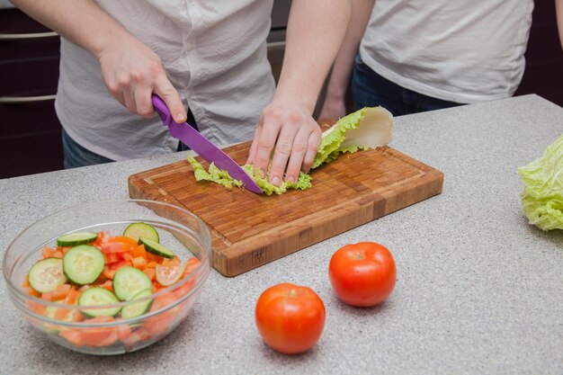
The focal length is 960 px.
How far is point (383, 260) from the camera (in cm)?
102.8
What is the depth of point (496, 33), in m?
1.60
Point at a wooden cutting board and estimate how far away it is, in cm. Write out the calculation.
Location: (293, 209)
Edges: (131, 196), (442, 185)
Size in the image = sqrt((442 - 131)^2 + (196 - 185)^2) = 311 px
True size: about 39.5 cm
Depth = focal length * true size / size in the image = 960 * 39.5 / 311 = 121.9 cm
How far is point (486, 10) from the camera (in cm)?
157.4
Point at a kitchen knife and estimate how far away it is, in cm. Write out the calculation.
Location: (203, 146)
Edges: (152, 101), (261, 192)
Size in the image = sqrt((261 - 152)^2 + (192 - 101)^2) = 142 px
True size: about 18.6 cm
Depth = focal length * true size / size in the image = 960 * 18.6 / 142 = 125.7 cm
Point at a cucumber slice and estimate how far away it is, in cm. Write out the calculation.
Location: (83, 264)
Edges: (65, 272), (102, 254)
Size in the image = sqrt((102 - 65)^2 + (272 - 254)^2) = 41 px
True size: about 4.3 cm
Depth = focal length * true size / size in the image = 960 * 4.3 / 41 = 100.7 cm
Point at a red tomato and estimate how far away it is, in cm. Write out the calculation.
Location: (290, 317)
Edges: (265, 290), (314, 344)
Size in the image = sqrt((314 - 265)^2 + (344 - 290)^2) = 73 px
True size: about 7.3 cm
Depth = focal length * true size / size in the image = 960 * 7.3 / 73 = 96.0 cm
